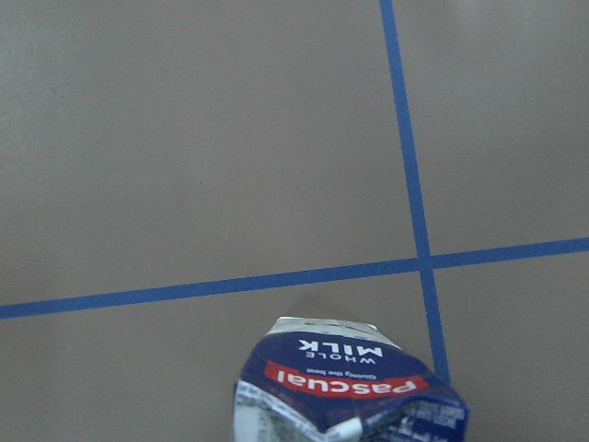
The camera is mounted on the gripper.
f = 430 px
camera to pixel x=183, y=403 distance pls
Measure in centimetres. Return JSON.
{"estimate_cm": 31.9}
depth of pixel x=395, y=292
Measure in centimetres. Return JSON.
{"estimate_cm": 32.3}
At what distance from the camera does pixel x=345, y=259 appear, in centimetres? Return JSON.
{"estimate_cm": 32.8}
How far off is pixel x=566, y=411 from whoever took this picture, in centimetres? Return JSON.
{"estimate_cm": 30.9}
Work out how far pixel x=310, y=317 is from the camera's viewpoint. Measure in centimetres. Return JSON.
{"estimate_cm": 32.4}
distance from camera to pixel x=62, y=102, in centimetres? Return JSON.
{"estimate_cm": 35.1}
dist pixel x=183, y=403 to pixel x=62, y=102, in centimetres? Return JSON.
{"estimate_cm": 26.0}
